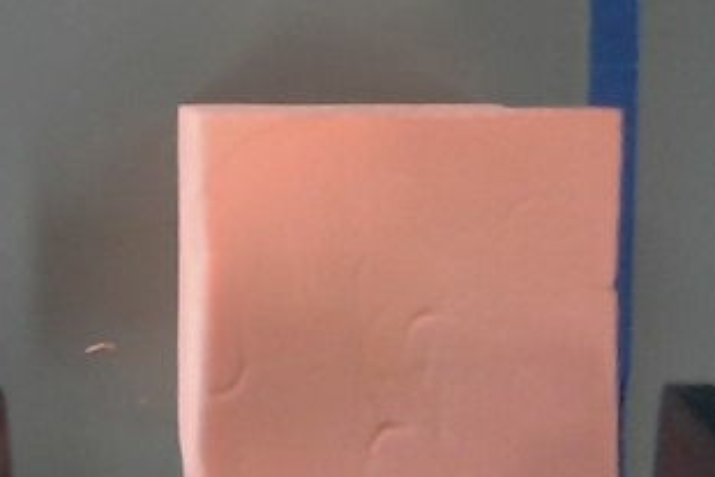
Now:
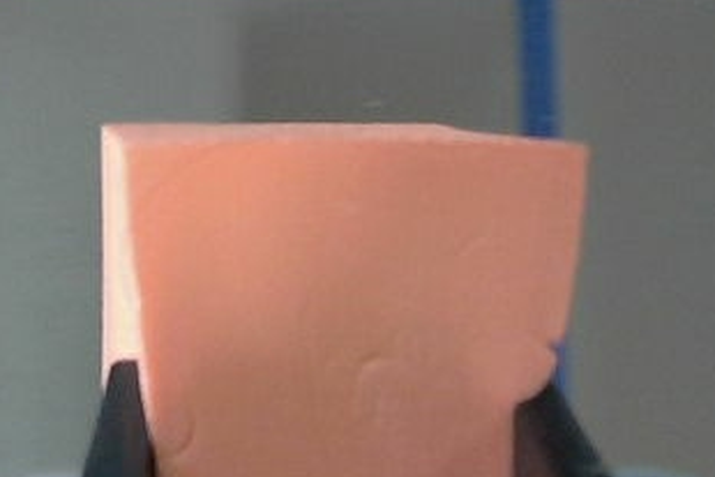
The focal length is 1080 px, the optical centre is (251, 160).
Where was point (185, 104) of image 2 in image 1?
out of view
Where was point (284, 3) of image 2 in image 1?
out of view
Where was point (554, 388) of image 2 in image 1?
on the gripper
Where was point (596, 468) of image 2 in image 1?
on the gripper
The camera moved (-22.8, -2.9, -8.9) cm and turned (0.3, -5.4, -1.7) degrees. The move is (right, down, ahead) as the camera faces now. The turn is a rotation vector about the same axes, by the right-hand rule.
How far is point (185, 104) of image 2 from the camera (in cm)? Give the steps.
In image 1: out of view, so can't triangulate
Estimated depth: about 28.9 cm
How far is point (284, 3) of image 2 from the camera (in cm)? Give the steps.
In image 1: out of view, so can't triangulate
Estimated depth: about 28.6 cm
